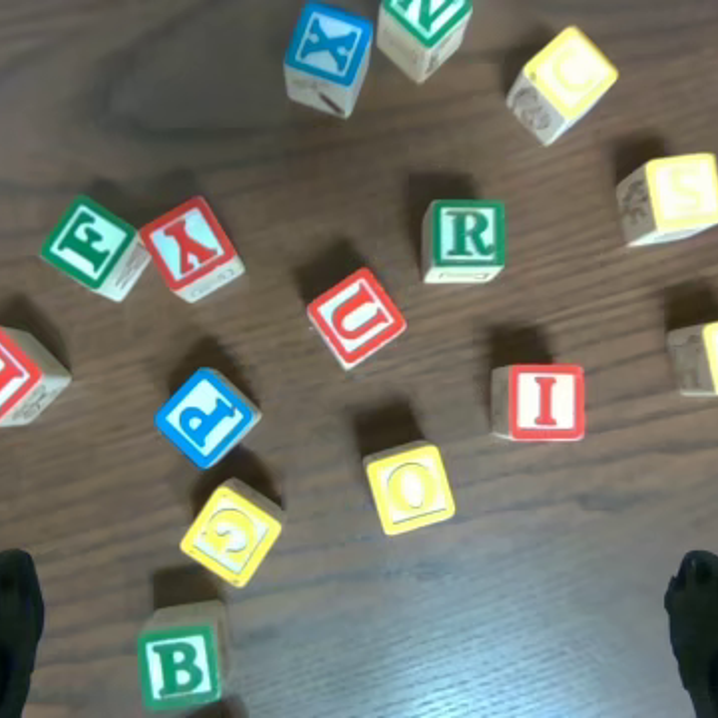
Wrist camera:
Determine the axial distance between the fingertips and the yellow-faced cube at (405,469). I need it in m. 0.141
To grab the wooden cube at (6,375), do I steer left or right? left
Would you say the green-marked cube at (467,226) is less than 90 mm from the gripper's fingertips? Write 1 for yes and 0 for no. 0
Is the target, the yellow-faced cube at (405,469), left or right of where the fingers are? right
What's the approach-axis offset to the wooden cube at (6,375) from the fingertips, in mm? 156
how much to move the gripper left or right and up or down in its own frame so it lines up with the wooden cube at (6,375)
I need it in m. left 0.136 / down 0.046
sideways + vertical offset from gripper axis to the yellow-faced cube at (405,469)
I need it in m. right 0.023 / down 0.080
